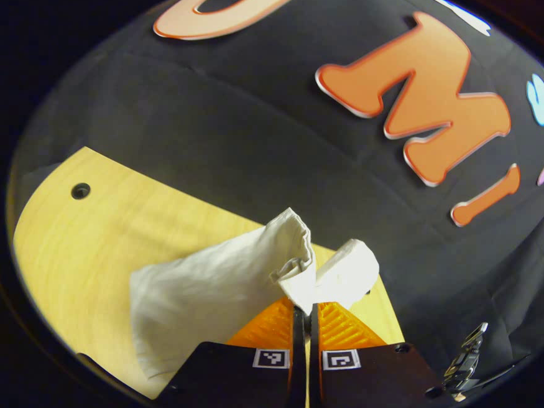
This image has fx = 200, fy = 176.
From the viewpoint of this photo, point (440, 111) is 0.218 metres away.
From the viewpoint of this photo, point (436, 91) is 0.194 metres away.
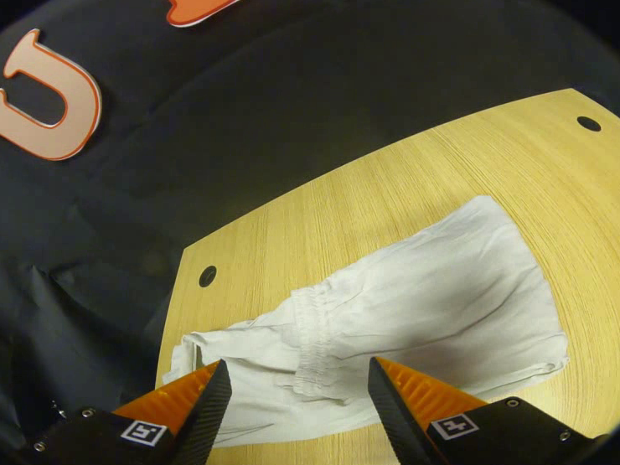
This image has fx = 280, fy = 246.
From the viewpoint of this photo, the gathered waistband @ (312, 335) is 0.287 metres away.
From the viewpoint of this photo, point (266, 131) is 0.393 metres away.
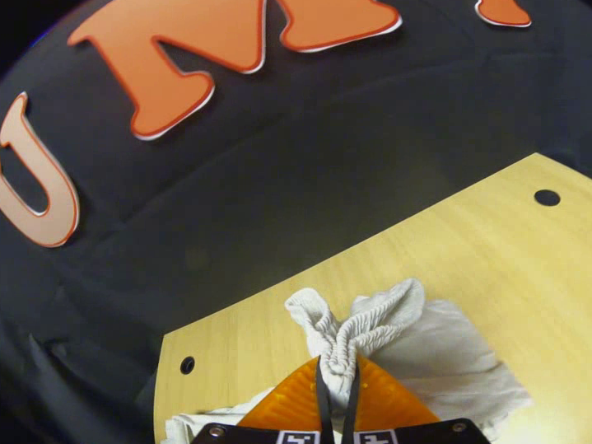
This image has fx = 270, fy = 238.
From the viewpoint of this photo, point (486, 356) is 0.177 metres away.
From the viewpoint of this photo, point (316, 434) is 0.056 metres away.
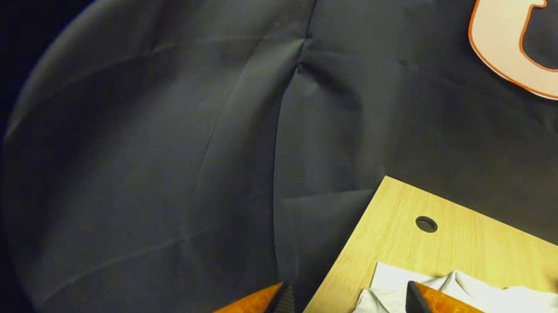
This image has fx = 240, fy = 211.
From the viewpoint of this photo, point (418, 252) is 0.146 metres away.
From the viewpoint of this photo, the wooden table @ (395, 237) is 0.161 metres away.
